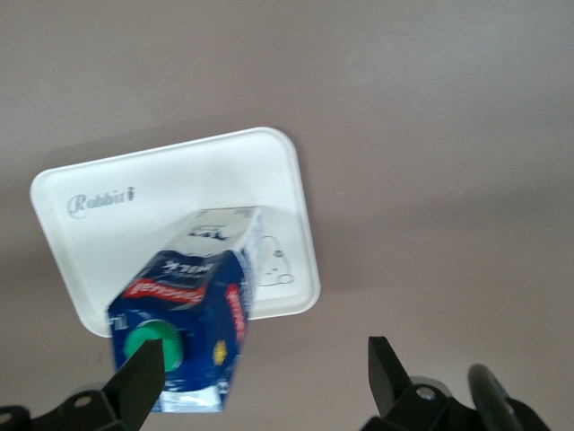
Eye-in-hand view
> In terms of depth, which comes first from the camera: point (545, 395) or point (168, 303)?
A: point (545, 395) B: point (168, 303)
B
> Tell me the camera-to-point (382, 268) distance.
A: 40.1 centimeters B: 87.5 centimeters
A
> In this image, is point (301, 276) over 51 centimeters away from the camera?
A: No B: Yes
A
